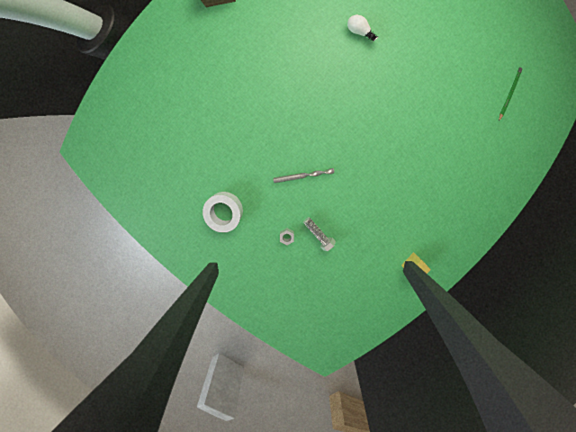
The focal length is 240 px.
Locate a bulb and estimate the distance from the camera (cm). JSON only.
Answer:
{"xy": [361, 27], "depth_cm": 22.8}

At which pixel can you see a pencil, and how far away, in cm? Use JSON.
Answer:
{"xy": [510, 93], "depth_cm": 25.0}

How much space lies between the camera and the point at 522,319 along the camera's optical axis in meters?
0.305

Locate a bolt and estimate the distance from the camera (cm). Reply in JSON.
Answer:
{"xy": [319, 235], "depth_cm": 32.6}

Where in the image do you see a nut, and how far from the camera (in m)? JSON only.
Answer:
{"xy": [285, 240], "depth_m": 0.337}

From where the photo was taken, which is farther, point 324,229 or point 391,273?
point 391,273

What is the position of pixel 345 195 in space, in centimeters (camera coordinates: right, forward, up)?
(7.7, 32.2, 2.7)

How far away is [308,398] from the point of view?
1.824 m

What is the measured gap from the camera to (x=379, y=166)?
1.012 feet

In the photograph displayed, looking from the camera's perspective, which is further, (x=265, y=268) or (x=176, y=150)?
(x=265, y=268)

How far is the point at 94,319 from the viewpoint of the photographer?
1606mm

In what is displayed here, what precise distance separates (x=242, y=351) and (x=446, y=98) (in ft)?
6.121

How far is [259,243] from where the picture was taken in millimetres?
346

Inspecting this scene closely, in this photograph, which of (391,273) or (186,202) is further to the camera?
(391,273)

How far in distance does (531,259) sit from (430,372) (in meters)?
0.358

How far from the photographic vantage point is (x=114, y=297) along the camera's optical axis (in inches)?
58.82

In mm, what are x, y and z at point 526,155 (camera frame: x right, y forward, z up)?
(445, 287, 113)

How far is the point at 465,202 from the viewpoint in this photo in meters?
0.321

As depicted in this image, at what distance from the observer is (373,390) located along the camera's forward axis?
485 millimetres

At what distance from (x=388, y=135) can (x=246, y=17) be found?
250 millimetres

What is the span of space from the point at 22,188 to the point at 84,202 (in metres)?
0.961
